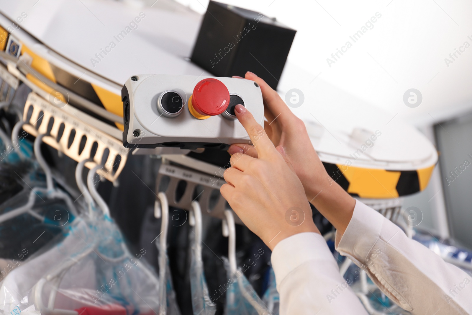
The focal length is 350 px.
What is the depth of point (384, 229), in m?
0.522
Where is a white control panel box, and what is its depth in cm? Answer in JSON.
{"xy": [188, 111], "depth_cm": 44.2}
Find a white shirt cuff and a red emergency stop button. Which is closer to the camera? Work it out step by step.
White shirt cuff: at (298, 253), depth ≈ 37.9 cm
Red emergency stop button: at (209, 99), depth ≈ 42.0 cm
Compare the depths: 37.9 < 42.0
Closer to the camera: white shirt cuff
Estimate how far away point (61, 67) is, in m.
0.545
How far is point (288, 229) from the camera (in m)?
0.391
